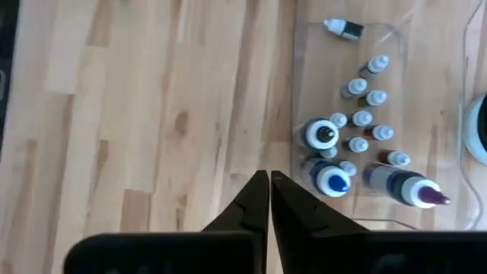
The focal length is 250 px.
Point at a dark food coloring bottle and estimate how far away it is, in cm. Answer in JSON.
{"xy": [416, 191], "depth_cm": 22.4}
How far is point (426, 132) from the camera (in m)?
0.323
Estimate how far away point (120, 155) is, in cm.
33.8
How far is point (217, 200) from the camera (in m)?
0.333
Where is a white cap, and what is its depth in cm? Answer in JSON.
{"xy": [362, 116], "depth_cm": 28.4}
